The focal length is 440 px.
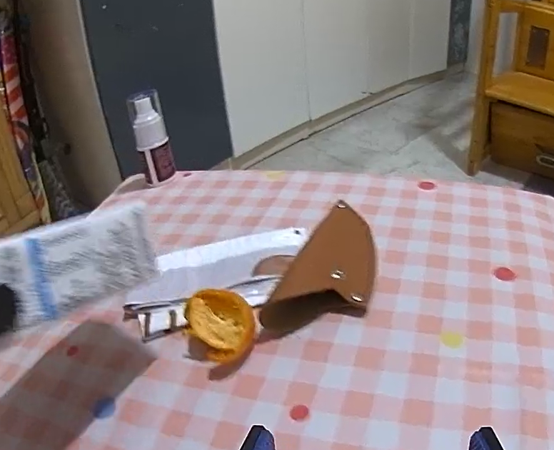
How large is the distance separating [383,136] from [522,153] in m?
0.526

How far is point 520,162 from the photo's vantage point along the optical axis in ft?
4.100

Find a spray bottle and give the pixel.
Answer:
[150, 139]

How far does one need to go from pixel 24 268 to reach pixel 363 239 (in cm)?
21.7

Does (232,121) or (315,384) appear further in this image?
(232,121)

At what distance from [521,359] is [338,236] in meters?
0.147

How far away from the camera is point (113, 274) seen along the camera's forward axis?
0.615ft

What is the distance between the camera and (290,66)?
1444mm

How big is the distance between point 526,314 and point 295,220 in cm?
18.6

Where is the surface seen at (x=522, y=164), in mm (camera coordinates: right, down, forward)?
(758, -228, 1244)

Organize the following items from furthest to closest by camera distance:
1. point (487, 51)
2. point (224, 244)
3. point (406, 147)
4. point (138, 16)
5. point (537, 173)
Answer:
point (406, 147), point (537, 173), point (487, 51), point (138, 16), point (224, 244)

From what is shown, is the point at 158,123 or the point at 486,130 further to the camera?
the point at 486,130

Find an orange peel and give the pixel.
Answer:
(220, 325)

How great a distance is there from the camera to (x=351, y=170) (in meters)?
1.382

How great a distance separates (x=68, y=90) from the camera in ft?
3.569

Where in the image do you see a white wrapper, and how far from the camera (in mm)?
(213,272), 288 mm

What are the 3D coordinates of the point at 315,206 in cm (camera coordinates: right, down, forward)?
(3.1, -1.5, 35.8)

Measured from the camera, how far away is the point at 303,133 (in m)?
1.610

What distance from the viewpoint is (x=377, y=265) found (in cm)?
28.3

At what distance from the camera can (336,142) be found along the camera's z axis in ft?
5.171
